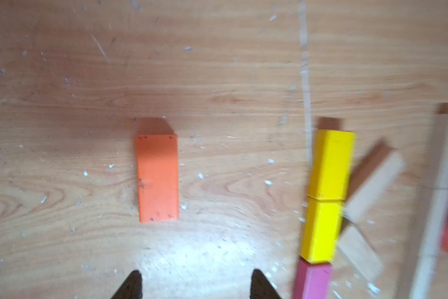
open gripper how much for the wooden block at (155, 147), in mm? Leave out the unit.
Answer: 29
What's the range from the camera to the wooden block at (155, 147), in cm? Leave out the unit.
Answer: 14.3
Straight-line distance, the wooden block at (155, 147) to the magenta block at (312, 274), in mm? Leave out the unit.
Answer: 191
